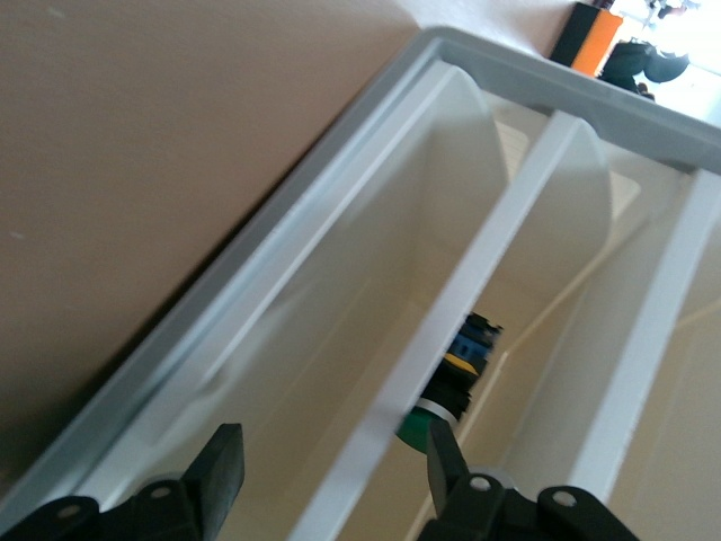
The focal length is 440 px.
camera-nearest of the spot at pixel [175, 344] and the spot at pixel [86, 516]: The spot at pixel [86, 516].
the spot at pixel [206, 96] range from camera: 13cm.
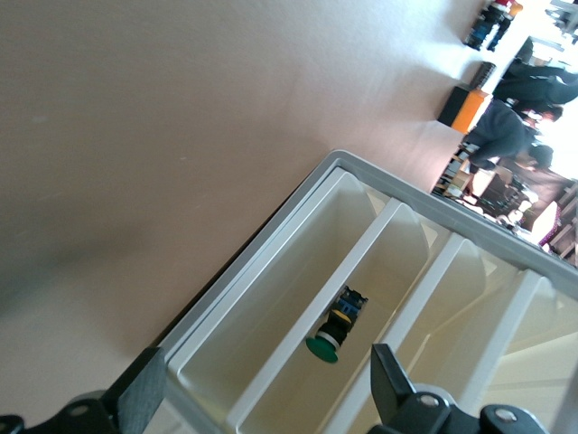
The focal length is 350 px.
camera-nearest of the green-capped button at [336, 328] and the spot at pixel [397, 339]: The spot at pixel [397, 339].
the spot at pixel [275, 194] range from camera: 33cm.
